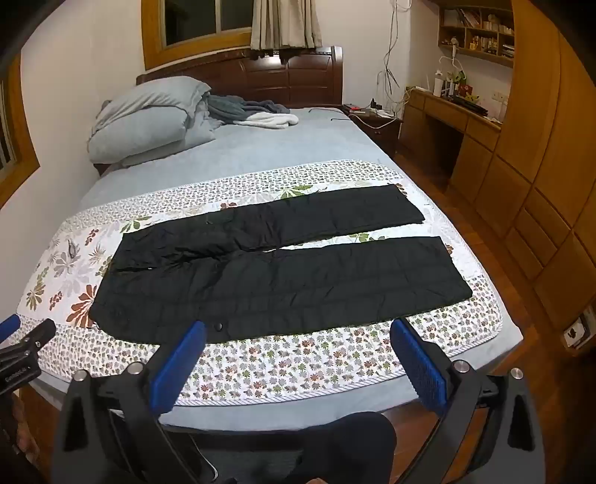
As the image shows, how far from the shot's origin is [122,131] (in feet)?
2.774

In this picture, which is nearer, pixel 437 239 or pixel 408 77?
pixel 437 239

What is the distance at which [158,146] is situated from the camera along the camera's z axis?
39.01 inches

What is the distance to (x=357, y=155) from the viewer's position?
94.8 centimetres

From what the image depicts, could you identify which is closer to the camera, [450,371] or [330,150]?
[450,371]

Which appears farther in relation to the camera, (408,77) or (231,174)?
(408,77)

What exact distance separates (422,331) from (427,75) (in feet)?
7.846

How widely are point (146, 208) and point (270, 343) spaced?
73.2cm

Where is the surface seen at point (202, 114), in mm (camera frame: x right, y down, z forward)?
(-585, -842, 1125)

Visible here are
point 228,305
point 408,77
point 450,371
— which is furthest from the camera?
point 408,77

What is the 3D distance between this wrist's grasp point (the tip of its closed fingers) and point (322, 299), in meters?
0.325

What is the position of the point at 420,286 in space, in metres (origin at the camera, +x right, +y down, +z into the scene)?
(0.264, 0.074, 0.441)

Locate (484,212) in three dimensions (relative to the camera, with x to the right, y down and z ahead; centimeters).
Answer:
(129.7, -28.4, 119.1)

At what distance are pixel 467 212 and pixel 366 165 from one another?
1.116m

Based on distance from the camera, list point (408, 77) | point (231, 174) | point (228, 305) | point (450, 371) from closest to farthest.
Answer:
point (450, 371) < point (228, 305) < point (231, 174) < point (408, 77)

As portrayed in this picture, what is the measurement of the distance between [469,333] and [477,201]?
1.383 m

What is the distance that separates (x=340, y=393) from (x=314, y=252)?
31.6cm

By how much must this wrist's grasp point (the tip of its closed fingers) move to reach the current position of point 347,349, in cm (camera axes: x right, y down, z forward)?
(8.7, 13.5, 24.7)

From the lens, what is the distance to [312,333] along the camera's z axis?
0.405 m

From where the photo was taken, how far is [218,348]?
383mm

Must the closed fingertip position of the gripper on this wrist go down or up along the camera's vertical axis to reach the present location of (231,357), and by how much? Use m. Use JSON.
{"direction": "down", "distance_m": 0.154}

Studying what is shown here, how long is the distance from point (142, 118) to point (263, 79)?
3.478 feet

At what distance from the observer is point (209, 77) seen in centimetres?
135.8

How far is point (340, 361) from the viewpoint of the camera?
14.27 inches

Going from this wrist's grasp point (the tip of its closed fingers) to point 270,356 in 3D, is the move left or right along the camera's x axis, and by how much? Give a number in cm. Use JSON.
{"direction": "left", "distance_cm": 5.1}

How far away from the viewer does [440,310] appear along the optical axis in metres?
0.406

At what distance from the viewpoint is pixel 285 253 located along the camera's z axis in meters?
0.532
